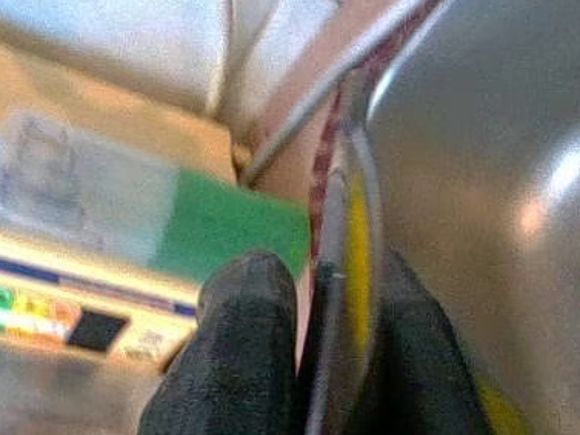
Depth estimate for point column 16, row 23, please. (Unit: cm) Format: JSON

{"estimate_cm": 41.1}

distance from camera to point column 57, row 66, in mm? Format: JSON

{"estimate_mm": 414}

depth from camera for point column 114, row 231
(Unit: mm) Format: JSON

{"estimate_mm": 297}

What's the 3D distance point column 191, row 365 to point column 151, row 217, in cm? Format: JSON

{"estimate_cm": 24.7}

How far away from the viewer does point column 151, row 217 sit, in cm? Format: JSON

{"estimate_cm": 30.3}

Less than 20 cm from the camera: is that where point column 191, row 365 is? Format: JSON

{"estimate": true}

